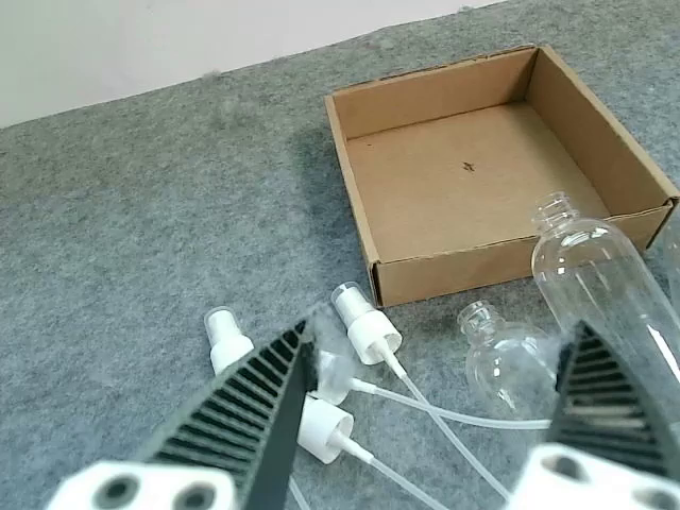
Q1. Compared with the spot at (x=333, y=82), is the spray tops seen at (x=367, y=328) farther from the camera?
A1. No

Q2. I wonder if the small bottle seen at (x=505, y=356) is further away from the camera than the spot at (x=83, y=54).
A2. No

Q3. What distance separates the spot at (x=667, y=118) from the camera? Give it in cm. Answer in a sentence.
A3. The image puts the spot at (x=667, y=118) at a depth of 31.9 centimeters.

Q4. Which one is deeper in the image, the spot at (x=284, y=173) or the spot at (x=363, y=351)? Answer in a sentence.
A4. Seen from the camera, of the spot at (x=363, y=351) and the spot at (x=284, y=173) the further one is the spot at (x=284, y=173).

Q5. For this image, is the camera closer to the spot at (x=69, y=183) or not, when compared with the spot at (x=537, y=48)?
A5. No

